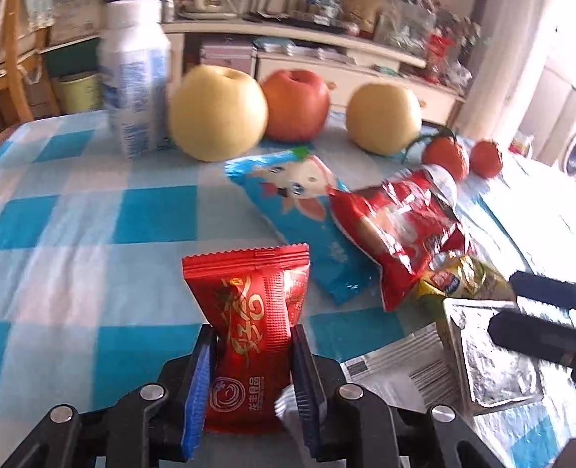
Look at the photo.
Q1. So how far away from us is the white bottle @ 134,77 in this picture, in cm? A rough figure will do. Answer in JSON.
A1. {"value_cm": 18}

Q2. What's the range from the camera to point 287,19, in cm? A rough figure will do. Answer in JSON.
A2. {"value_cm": 113}

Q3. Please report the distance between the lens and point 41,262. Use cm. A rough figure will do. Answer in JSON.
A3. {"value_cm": 14}

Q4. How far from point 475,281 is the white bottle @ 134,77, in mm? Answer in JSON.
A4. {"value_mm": 270}

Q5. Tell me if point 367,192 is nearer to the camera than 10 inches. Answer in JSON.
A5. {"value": true}

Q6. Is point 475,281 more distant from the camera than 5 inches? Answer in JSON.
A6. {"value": true}

